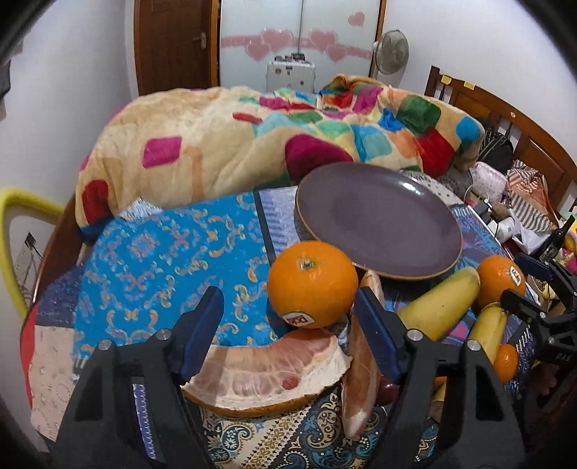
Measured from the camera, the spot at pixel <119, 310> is 140 mm away.
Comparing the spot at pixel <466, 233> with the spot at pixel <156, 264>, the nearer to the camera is the spot at pixel <156, 264>.
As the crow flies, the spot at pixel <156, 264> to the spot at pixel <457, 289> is 262 mm.
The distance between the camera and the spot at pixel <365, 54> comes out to 1501 mm.
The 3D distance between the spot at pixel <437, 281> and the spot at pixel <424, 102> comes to 663 mm.
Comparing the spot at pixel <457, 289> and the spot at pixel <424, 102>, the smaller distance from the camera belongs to the spot at pixel <457, 289>.
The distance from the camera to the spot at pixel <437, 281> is 174 mm.
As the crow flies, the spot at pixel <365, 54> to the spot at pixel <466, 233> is 2174 mm.
